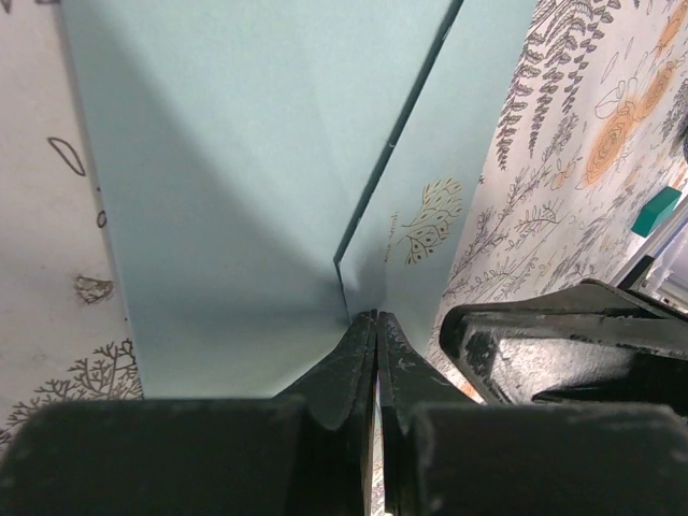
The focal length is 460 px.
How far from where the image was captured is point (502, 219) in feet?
0.60

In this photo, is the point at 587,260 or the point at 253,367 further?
the point at 587,260

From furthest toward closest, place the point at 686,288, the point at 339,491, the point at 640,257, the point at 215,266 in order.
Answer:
the point at 686,288 > the point at 640,257 > the point at 215,266 > the point at 339,491

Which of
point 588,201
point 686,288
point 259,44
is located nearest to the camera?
point 259,44

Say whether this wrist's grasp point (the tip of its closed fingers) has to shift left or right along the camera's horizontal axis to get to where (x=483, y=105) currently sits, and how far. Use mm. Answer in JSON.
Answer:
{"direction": "right", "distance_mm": 30}

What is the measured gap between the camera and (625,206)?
310 millimetres

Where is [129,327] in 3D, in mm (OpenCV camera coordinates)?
(-42, 14, 94)

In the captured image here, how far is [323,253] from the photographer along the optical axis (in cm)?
12.1

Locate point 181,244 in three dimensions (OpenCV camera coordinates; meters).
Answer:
(-0.031, -0.003, 0.092)

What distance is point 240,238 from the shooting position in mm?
100

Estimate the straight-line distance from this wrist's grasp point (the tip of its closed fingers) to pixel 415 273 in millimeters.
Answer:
22

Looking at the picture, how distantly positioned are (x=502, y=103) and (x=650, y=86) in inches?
5.51

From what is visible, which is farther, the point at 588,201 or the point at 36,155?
the point at 588,201

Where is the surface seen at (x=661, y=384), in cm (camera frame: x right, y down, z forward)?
(10.0, 4.0, 13.6)

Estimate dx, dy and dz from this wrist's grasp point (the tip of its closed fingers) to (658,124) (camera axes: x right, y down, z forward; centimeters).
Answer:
(17.8, -10.1, 11.2)

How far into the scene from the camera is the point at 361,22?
0.297 ft

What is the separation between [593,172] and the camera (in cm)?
22.8

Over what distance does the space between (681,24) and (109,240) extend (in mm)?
252

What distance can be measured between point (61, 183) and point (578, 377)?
0.438 feet

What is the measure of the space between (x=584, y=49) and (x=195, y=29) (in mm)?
140

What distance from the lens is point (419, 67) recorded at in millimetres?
106

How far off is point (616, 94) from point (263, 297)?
17.9cm

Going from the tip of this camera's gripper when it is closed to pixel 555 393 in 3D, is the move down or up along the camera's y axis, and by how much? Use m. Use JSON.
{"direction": "down", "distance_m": 0.020}

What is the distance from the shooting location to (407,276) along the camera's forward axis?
155mm

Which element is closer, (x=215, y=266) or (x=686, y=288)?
(x=215, y=266)

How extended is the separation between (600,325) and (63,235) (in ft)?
0.43

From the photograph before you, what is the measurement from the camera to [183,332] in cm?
10.4
